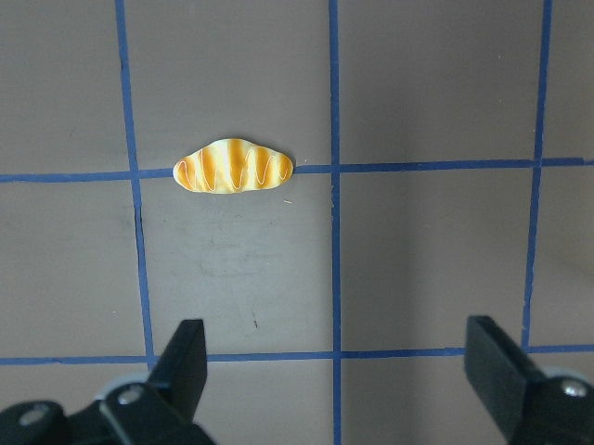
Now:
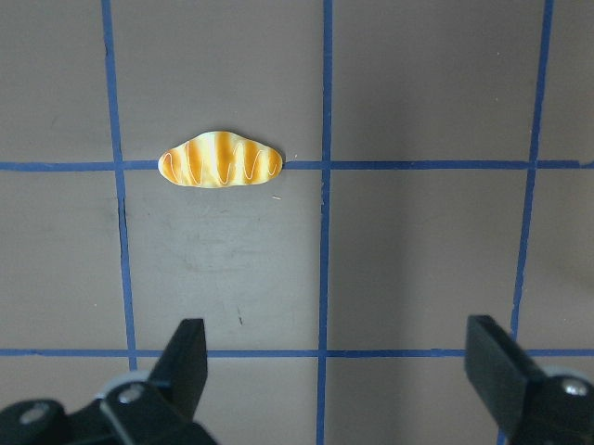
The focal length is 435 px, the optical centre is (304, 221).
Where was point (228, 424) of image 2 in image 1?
[245, 427]
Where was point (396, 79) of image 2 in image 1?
[401, 83]
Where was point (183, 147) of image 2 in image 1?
[197, 155]
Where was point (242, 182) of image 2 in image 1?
[255, 187]
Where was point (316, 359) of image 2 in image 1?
[330, 360]
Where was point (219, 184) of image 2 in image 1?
[232, 189]
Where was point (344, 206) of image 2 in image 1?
[354, 208]
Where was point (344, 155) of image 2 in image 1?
[353, 158]
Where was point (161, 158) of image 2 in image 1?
[175, 166]
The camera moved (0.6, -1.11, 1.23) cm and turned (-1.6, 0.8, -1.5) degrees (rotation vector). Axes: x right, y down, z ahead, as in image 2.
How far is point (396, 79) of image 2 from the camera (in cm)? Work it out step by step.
In image 1: (401, 83)
Lens distortion: small
With the camera's turn undone = (401, 83) rotated by (1.6, -0.8, 1.5) degrees = (399, 72)
Disparity in y = 72 - 79 = -7 px, too small to triangulate
Estimated depth ~ 48.1 cm
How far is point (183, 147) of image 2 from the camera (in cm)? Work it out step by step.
In image 1: (197, 155)
Lens distortion: small
With the camera's turn undone = (197, 155) rotated by (1.6, -0.8, 1.5) degrees = (192, 139)
Disparity in x = 192 - 183 = 9 px, too small to triangulate
Estimated depth ~ 47.6 cm
